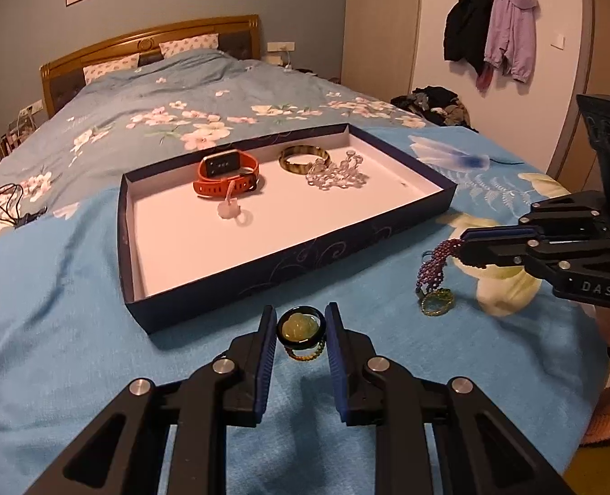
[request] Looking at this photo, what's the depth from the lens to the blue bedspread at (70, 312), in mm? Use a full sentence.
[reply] The z-distance from the camera to the blue bedspread at (70, 312) is 150mm.
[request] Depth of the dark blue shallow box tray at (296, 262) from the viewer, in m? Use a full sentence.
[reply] The camera sees the dark blue shallow box tray at (296, 262) at a depth of 0.18m.
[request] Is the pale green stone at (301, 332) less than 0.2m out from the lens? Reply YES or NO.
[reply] YES
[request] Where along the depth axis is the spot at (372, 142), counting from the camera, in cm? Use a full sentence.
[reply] The spot at (372, 142) appears at a camera distance of 33cm.
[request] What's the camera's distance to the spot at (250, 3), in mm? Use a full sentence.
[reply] The spot at (250, 3) sits 1561mm from the camera.
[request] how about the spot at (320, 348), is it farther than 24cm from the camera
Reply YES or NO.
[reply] NO
